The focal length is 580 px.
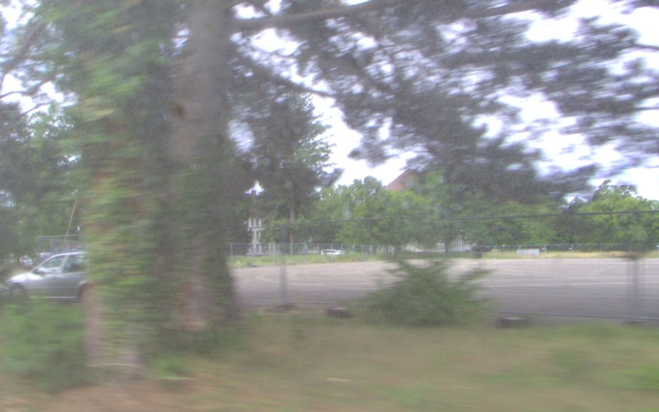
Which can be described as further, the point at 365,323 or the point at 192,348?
the point at 365,323

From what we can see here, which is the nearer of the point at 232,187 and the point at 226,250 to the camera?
the point at 226,250

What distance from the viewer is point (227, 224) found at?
24.1ft

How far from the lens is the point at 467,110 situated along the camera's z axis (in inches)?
255

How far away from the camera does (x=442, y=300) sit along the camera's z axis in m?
9.76

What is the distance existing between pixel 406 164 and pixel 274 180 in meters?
3.09

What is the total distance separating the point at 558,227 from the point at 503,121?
1.84 meters

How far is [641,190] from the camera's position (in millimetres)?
8460

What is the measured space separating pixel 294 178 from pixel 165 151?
23.4ft

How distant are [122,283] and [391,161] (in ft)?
30.2

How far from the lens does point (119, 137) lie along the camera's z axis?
4.63 m

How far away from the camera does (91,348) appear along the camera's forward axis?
4.71 m

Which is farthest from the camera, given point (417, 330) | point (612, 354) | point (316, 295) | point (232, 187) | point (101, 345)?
point (316, 295)

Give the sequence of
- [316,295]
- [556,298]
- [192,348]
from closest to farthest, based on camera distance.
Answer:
[192,348] → [556,298] → [316,295]

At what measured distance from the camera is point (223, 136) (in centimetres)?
771

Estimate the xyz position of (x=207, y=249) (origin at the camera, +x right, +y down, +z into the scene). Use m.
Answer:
(-1.49, 0.51, 6.96)

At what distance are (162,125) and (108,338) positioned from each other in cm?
195

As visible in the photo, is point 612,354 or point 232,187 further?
point 232,187

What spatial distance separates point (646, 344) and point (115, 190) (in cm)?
688

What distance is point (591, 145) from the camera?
29.3ft

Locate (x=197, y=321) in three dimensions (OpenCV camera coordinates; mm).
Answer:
(-1604, 1341, 6796)

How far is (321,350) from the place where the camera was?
21.6ft

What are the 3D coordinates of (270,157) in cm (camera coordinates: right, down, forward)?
(-143, -111, 1392)
